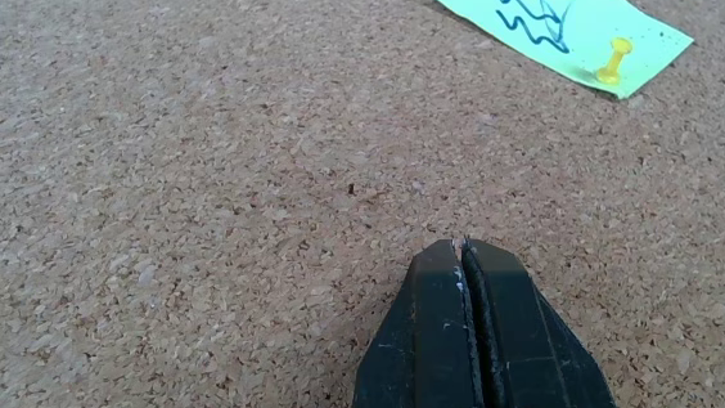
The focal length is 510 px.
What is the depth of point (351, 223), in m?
0.116
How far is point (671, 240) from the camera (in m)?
0.120
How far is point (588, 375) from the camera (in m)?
0.065
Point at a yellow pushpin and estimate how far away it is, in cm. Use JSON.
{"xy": [616, 61], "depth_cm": 15.4}
